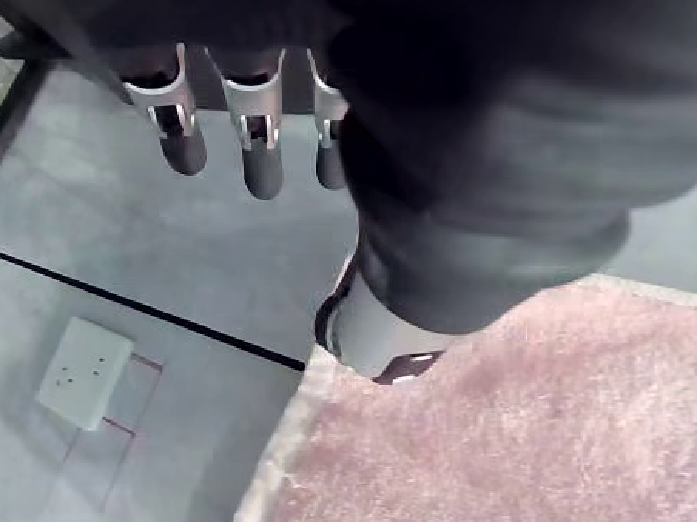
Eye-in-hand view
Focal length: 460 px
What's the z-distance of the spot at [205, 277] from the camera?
42 centimeters, roughly.
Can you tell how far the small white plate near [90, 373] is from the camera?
Roughly 43 centimeters.
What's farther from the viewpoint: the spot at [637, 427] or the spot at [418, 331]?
The spot at [637, 427] is the more distant one.
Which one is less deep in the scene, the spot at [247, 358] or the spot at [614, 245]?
Pretty sure it's the spot at [614, 245].
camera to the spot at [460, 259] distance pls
Roughly 7 centimeters.
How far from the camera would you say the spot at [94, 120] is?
Maybe 56 centimeters.
